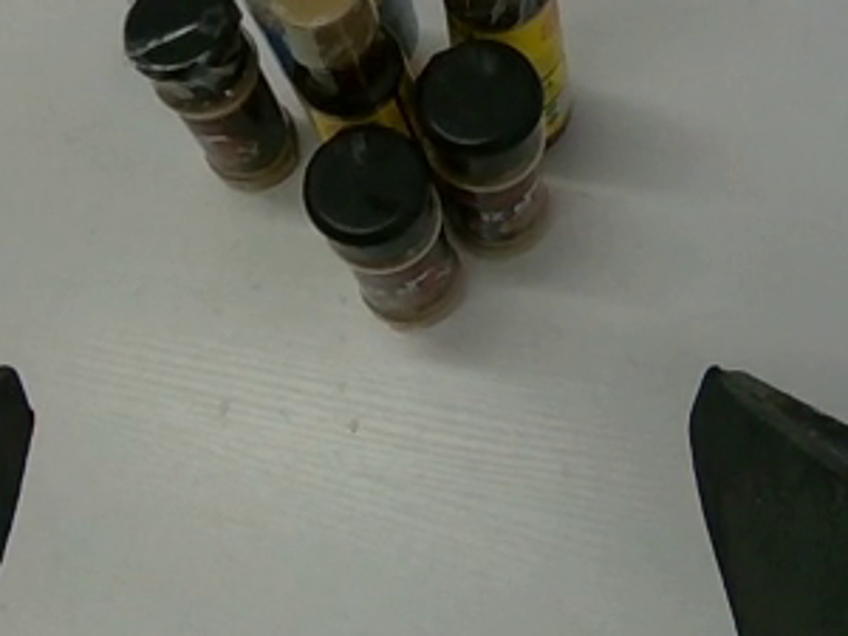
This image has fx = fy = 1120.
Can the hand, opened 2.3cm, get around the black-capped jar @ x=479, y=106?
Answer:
Nope
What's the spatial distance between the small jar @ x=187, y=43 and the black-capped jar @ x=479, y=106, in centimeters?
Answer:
10.1cm
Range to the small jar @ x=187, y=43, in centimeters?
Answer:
37.5cm
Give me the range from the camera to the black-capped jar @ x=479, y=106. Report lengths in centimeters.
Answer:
34.9cm
